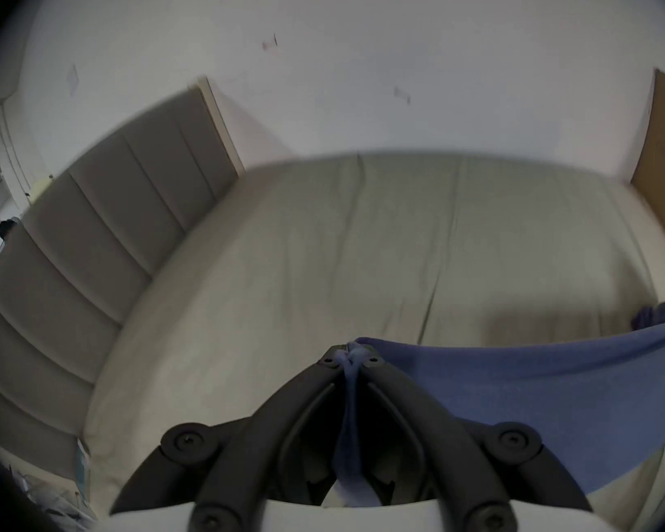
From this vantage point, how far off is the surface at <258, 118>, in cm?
around 63 centimetres
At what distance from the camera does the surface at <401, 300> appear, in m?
around 0.28 metres
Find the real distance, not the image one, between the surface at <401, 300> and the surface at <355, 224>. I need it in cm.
around 17 centimetres
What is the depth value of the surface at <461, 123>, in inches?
around 19 inches
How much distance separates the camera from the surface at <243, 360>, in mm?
around 280 millimetres
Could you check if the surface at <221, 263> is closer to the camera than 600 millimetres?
yes
